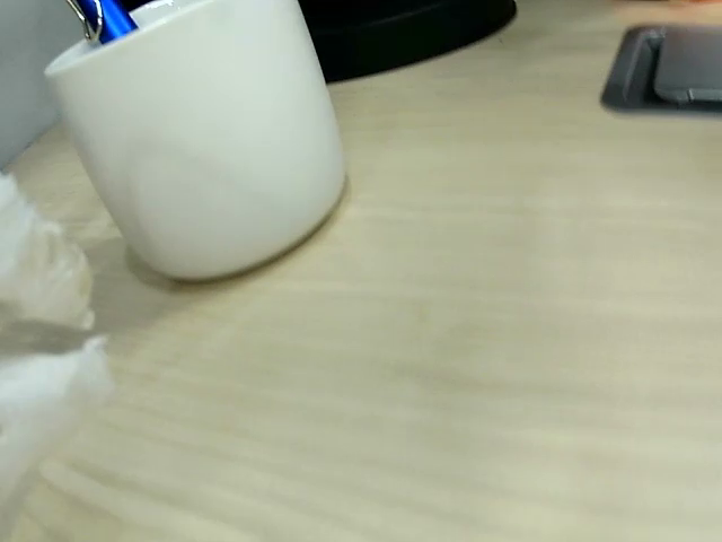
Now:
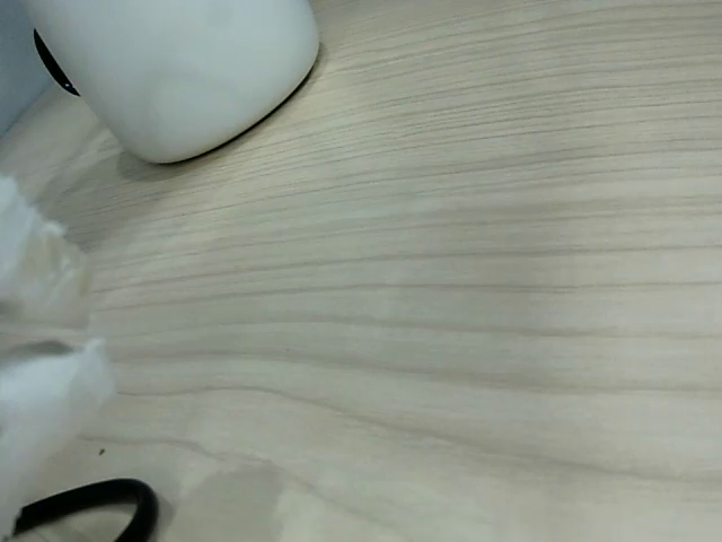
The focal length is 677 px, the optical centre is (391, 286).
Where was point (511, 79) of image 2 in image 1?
[530, 281]
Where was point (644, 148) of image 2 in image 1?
[644, 398]
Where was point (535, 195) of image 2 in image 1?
[529, 432]
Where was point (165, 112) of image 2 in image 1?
[181, 234]
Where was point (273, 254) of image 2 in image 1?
[270, 425]
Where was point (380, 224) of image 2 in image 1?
[377, 424]
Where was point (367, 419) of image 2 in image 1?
out of view
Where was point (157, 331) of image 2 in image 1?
[150, 469]
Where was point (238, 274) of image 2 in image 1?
[234, 437]
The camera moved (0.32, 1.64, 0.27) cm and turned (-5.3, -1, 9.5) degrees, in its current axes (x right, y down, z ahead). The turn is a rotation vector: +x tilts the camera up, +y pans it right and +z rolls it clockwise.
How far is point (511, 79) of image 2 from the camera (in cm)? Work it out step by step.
In image 1: (530, 281)
Lens distortion: too large to triangulate
Estimated depth ≈ 8.9 cm
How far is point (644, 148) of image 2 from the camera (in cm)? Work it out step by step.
In image 1: (644, 398)
Lens distortion: too large to triangulate
Estimated depth ≈ 6.8 cm
